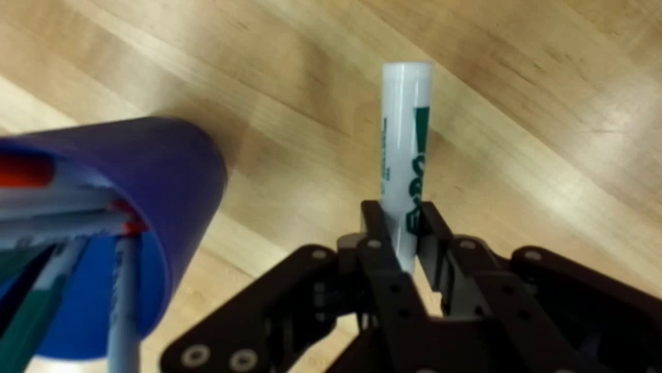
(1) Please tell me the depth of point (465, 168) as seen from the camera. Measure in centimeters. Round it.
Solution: It's 20 cm away.
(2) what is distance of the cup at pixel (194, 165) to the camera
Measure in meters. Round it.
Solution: It's roughly 0.16 m from the lens.
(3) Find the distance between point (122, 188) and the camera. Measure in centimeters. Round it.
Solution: Depth: 11 cm.
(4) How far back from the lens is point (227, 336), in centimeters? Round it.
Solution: I'd estimate 9 cm.
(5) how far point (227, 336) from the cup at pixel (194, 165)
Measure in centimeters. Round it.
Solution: Straight line: 10 cm.
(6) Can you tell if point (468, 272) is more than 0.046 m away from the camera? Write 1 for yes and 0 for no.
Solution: 1
